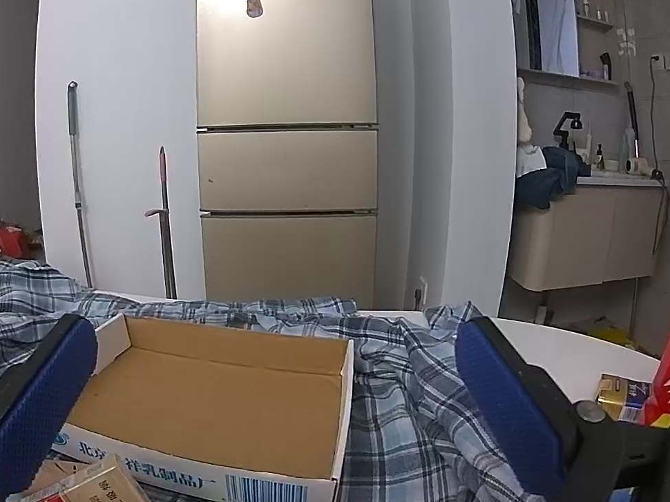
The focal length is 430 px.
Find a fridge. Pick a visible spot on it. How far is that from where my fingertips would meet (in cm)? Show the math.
Where the fingertips would meet: pixel (276, 312), depth ≈ 12.9 cm
Fridge: pixel (288, 121), depth ≈ 119.9 cm
Ahead = object depth - fingertip depth = 119.9 - 12.9 = 107.0 cm
Right of the fingertips ≈ 4.2 cm
Down from the fingertips ≈ -24.5 cm
Straight-line distance = √(ahead² + right² + down²) = √(107.0² + 4.2² + (-24.5)²) = 109.8 cm
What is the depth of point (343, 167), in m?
1.208
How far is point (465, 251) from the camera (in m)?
1.302
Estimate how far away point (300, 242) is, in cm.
124.9
